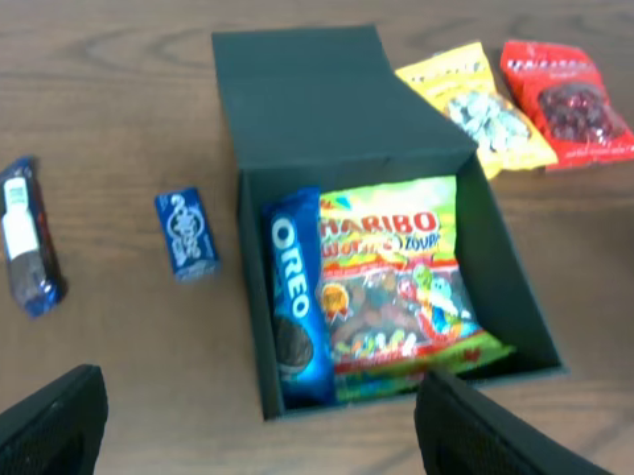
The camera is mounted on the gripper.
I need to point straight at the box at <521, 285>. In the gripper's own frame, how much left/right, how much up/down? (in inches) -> right 7.7 / down 3.9
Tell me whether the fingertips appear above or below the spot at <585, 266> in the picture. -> below
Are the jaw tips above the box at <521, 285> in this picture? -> no
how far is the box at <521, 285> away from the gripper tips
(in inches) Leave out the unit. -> 11.6
